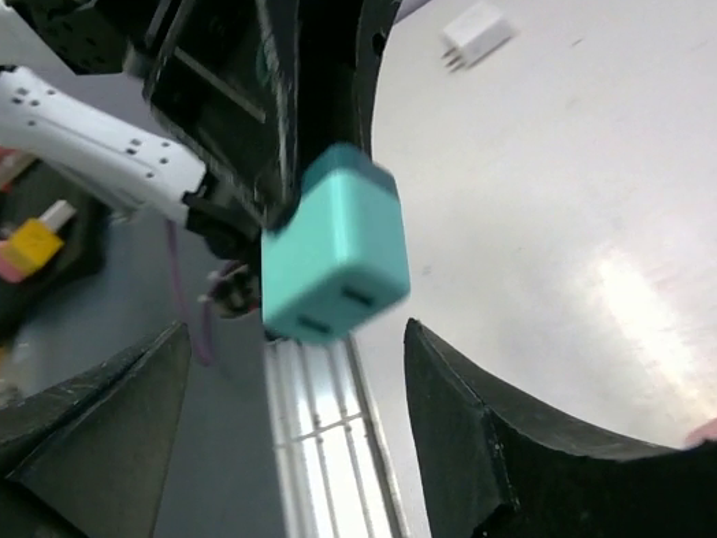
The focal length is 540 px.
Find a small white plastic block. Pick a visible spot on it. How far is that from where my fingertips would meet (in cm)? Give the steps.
Where the fingertips would meet: at (294, 333), depth ~ 14.9 cm
Small white plastic block: at (480, 30), depth ~ 58.2 cm
Forward = object depth - fingertip depth = 58.2 - 14.9 = 43.3 cm
Right of the fingertips ~ 18.8 cm
Down from the fingertips ~ -27.6 cm
Straight-line distance = sqrt(forward**2 + right**2 + down**2) = sqrt(43.3**2 + 18.8**2 + (-27.6)**2) = 54.7 cm
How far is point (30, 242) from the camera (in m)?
0.83
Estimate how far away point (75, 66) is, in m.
0.32
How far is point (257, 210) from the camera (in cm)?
16.2
